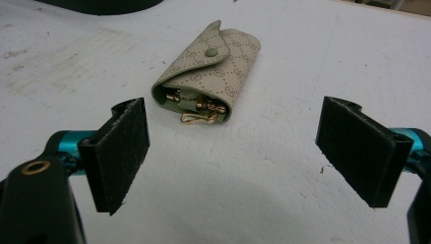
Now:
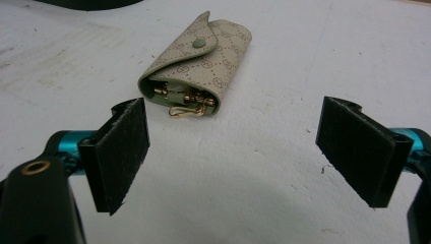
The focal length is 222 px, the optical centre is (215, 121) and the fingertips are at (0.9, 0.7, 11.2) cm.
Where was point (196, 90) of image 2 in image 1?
[208, 98]
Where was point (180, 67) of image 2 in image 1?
[193, 75]
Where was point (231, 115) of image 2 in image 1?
[241, 123]
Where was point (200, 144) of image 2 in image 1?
[211, 151]
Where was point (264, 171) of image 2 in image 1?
[274, 179]
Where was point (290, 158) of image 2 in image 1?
[299, 167]
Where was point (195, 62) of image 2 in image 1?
[207, 70]
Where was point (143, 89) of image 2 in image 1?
[156, 96]
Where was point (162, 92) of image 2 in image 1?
[174, 98]
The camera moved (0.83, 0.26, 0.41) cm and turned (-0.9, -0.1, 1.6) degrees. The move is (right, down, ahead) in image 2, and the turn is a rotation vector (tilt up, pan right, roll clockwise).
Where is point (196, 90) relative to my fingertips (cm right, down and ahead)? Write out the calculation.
Match in image 1: (208, 98)
Lens distortion: small
With the camera's turn undone = (208, 98) rotated by (0.9, 0.1, -1.6) degrees = (208, 95)
Disparity in x = 208 - 196 = 12 px
Pixels from centre = 208 - 215 = -7 px
Depth = (focal length · move right - pixels from centre · move ahead) / disparity = (222 · 0.83 - (-7) · 0.41) / 12 = (184.26 - (-2.87)) / 12 = 187.13 / 12 = 15.6 cm
Right of the camera = (x - centre x) · depth / focal length = (196 - 215) · 15.6 / 222 = -1.3 cm
Down from the camera = (y - centre y) · depth / focal length = (90 - 121) · 15.6 / 222 = -2.2 cm
From the fingertips = (right, down, depth) - fingertips = (-1.3, -2.2, 15.6) - (0.9, 0.7, 11.2) = (-2.2, -2.9, 4.4) cm
If I closed now, would that point be between the fingertips? no
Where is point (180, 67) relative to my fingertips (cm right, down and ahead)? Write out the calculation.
Match in image 1: (193, 75)
Lens distortion: small
With the camera's turn undone = (193, 75) rotated by (0.9, 0.1, -1.6) degrees = (192, 72)
Disparity in x = 192 - 180 = 12 px
Pixels from centre = 192 - 215 = -23 px
Depth = (focal length · move right - pixels from centre · move ahead) / disparity = (222 · 0.83 - (-23) · 0.41) / 12 = (184.26 - (-9.43)) / 12 = 193.69 / 12 = 16.1 cm
Right of the camera = (x - centre x) · depth / focal length = (180 - 215) · 16.1 / 222 = -2.5 cm
Down from the camera = (y - centre y) · depth / focal length = (67 - 121) · 16.1 / 222 = -3.9 cm
From the fingertips = (right, down, depth) - fingertips = (-2.5, -3.9, 16.1) - (0.9, 0.7, 11.2) = (-3.4, -4.6, 4.9) cm
If I closed now, would that point be between the fingertips? no
